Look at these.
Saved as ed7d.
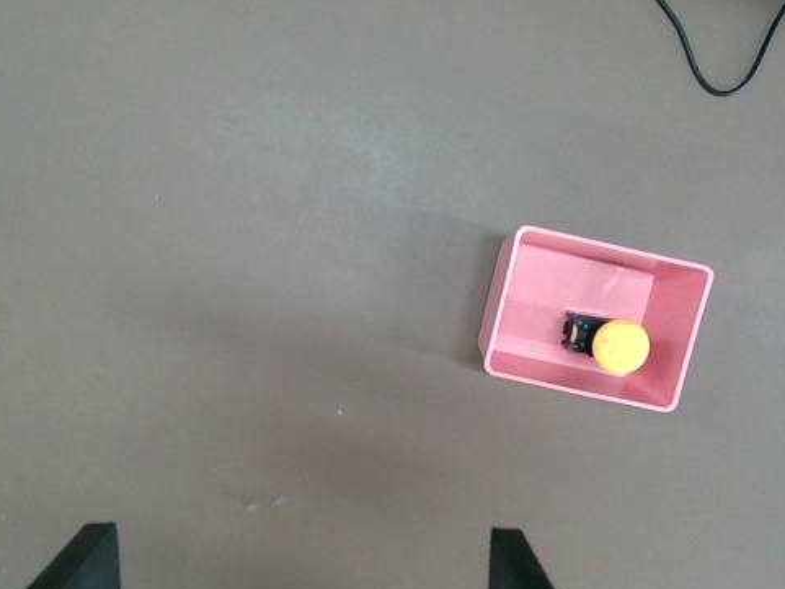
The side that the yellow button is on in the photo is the right.
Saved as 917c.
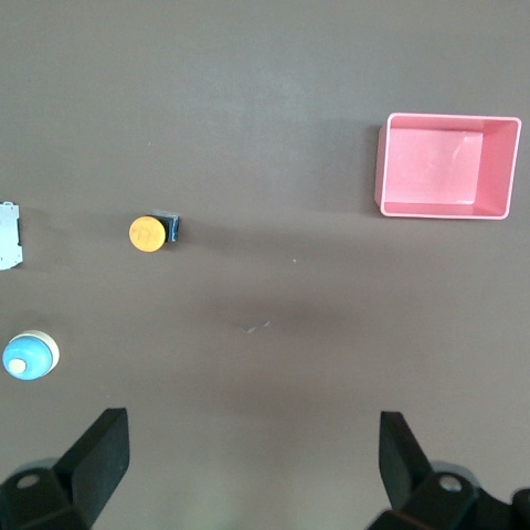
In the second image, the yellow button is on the left.
